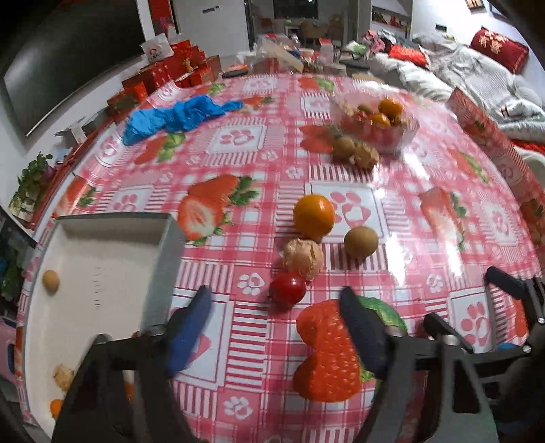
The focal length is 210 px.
(1) Measure how far the red cherry tomato at (288, 290) and the brown round fruit at (360, 242) are from each other.
Solution: 6.4 centimeters
(2) Measure how far the white tray at (102, 259) and the crumpled blue glove at (176, 116) are from each other.
Solution: 27.0 centimeters
(3) How far away does the tan wrinkled fruit at (303, 259) sit from the point where this was shot?
Solution: 14.1 centimeters
(4) narrower than 1 centimeter, the tan wrinkled fruit at (303, 259)? (Y/N)
Solution: N
(5) For the white tray and the red cherry tomato, which is farther from the camera?
Solution: the white tray
